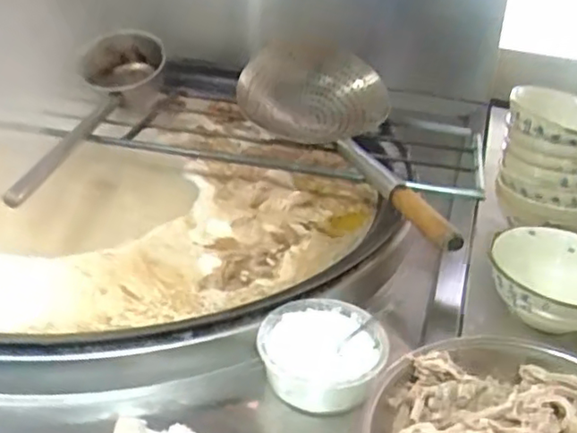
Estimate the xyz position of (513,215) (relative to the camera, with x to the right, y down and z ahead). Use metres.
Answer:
(0.245, -0.001, 0.680)

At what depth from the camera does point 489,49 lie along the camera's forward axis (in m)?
0.743

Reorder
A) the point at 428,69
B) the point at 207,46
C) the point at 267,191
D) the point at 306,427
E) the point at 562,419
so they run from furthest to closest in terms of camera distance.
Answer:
1. the point at 207,46
2. the point at 267,191
3. the point at 428,69
4. the point at 306,427
5. the point at 562,419

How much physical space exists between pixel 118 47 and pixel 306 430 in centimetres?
64.6

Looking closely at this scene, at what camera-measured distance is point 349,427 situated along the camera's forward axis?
2.103 ft

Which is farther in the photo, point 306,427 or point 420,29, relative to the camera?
point 420,29

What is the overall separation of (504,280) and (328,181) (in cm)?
34.7

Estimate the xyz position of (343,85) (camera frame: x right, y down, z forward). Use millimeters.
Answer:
(72, -173, 833)

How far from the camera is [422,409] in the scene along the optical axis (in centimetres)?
52.0

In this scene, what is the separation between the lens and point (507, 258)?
68.3cm

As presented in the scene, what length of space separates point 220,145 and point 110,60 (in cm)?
22.4

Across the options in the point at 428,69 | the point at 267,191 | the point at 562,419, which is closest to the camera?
the point at 562,419

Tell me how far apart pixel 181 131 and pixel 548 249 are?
584mm

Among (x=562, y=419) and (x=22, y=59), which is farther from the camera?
(x=22, y=59)

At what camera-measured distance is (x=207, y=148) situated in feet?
3.236

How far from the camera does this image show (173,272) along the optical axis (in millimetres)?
817

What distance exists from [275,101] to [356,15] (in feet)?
0.578

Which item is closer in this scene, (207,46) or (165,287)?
(165,287)

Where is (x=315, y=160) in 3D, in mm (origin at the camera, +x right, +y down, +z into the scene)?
(38, -79, 895)

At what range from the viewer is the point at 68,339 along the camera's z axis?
2.230 feet

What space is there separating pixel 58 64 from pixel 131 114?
0.131 metres

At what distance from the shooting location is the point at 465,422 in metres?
0.496

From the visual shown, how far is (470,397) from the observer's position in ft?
1.738
